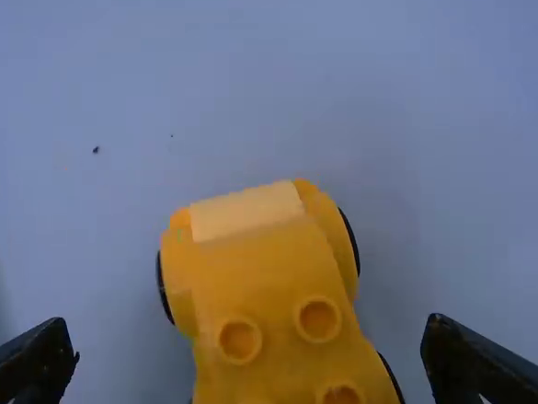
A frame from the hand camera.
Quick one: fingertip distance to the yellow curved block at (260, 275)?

~2.5 centimetres

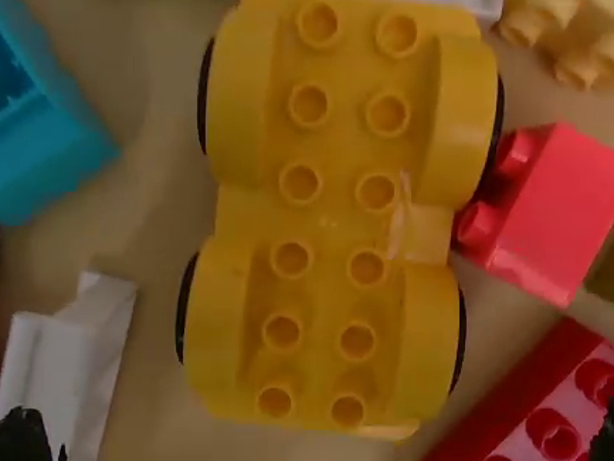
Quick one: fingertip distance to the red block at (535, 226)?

~6.2 centimetres

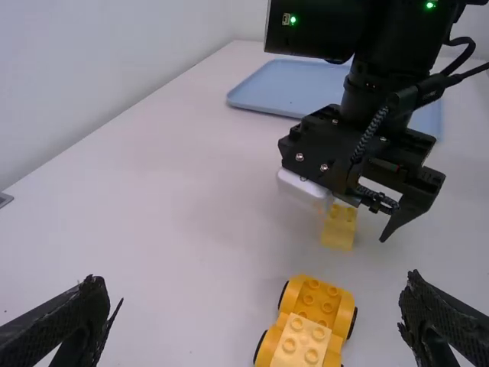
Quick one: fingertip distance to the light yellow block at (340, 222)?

~23.4 centimetres

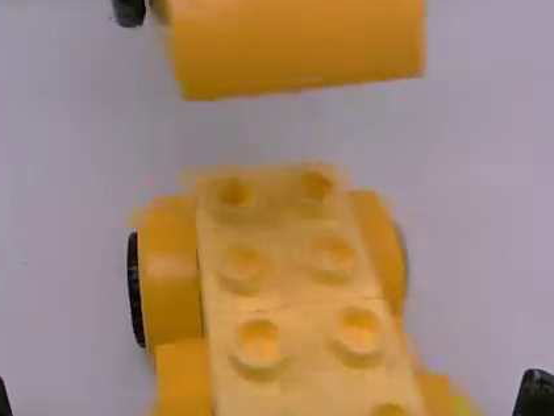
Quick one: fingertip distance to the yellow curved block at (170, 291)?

~2.7 centimetres

